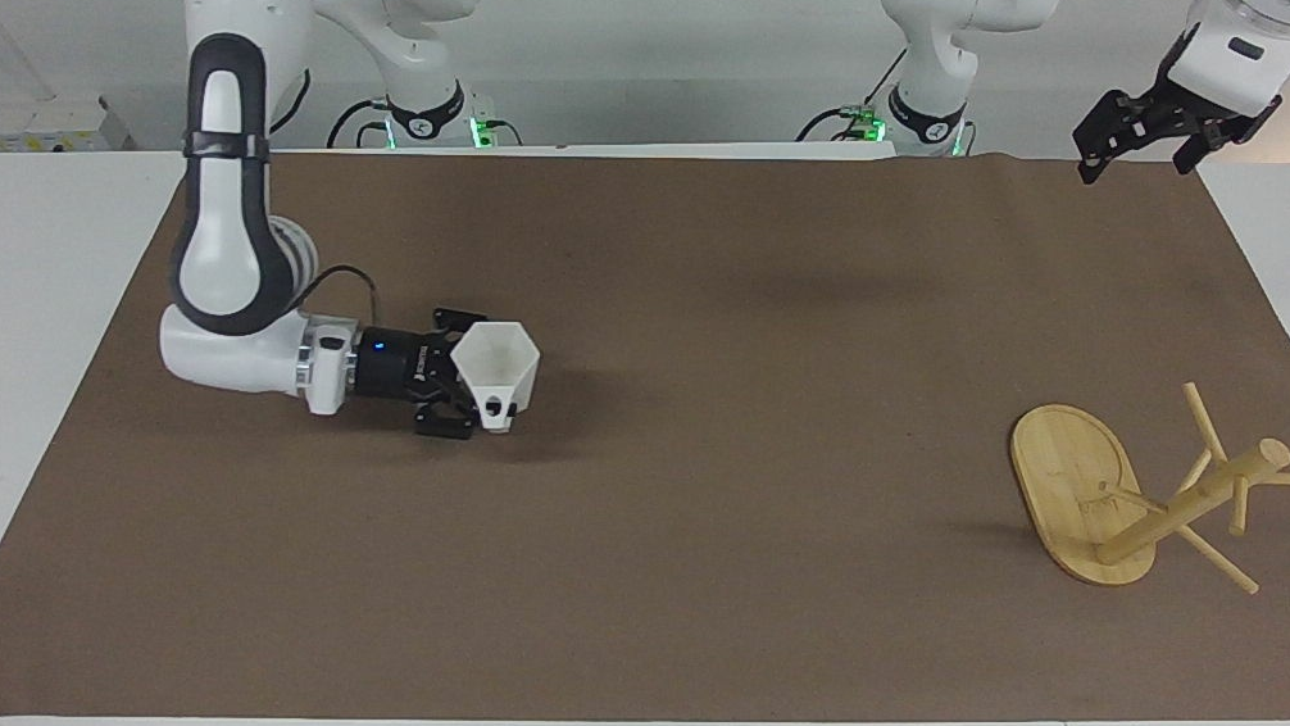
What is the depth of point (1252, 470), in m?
0.660
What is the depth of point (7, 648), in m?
0.803
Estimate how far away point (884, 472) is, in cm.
94.4
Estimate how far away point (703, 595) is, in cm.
85.7
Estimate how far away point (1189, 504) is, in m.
0.734
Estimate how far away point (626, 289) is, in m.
1.097
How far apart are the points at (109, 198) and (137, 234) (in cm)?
10.1
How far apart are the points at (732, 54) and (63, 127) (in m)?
1.574
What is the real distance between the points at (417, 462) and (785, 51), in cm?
131.8
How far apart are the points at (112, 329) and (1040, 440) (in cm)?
119.2
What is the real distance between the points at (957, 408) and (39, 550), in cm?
107.0
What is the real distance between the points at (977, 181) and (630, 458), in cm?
69.7
